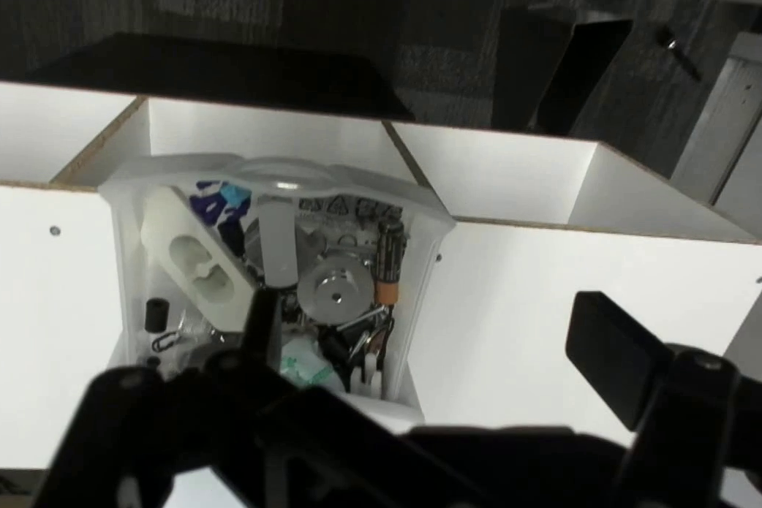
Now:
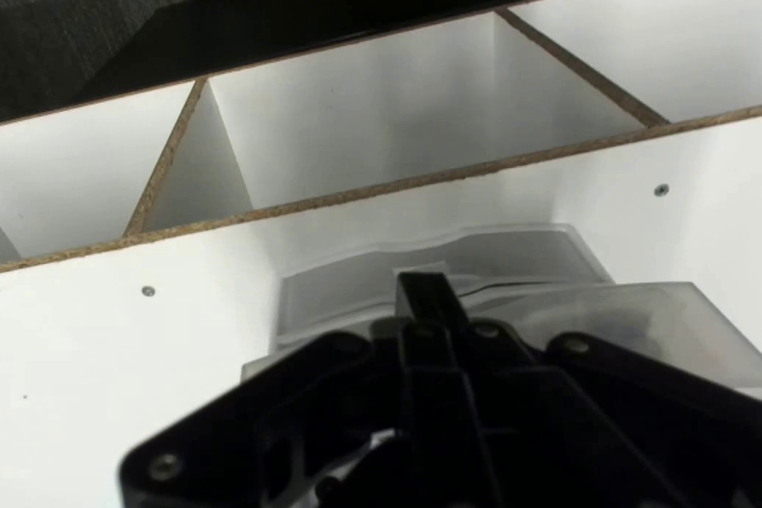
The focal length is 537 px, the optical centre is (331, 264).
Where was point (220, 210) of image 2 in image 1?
hidden
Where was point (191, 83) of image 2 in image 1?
[133, 97]
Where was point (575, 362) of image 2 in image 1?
on the gripper
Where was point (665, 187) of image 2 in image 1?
[440, 256]
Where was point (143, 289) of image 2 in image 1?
[51, 228]
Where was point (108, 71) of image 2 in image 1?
[59, 66]
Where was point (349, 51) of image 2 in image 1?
[268, 114]
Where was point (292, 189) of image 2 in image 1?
hidden
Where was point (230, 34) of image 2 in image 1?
[177, 72]
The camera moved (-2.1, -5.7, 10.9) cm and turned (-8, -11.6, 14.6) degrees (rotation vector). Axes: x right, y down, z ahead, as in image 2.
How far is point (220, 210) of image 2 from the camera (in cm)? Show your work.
Same point in image 1: hidden, so can't triangulate
Estimated depth ≈ 48.5 cm
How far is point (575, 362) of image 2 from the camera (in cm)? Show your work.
Same point in image 1: it moves with the camera, so can't triangulate
Estimated depth ≈ 11.6 cm
